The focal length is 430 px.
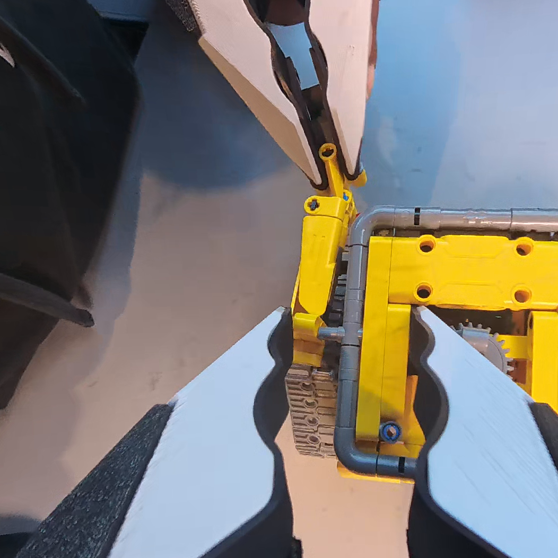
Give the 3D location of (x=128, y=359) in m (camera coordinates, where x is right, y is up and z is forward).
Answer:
(-0.095, -0.057, 0.299)

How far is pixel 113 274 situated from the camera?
321mm

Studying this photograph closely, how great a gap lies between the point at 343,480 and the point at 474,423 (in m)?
0.18

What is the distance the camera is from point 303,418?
174 millimetres

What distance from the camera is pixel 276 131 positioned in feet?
0.59

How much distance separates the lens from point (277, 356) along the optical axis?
0.11 metres

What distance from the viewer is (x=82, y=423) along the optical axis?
11.66 inches

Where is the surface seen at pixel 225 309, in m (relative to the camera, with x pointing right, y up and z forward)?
(-0.031, -0.023, 0.289)

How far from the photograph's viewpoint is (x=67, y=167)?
0.30m

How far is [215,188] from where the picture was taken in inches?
12.49

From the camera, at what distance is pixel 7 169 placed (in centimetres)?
26.7

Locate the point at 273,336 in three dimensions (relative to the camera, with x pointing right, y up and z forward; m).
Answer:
(0.000, -0.017, 0.118)

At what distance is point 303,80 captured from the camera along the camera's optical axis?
31.8cm
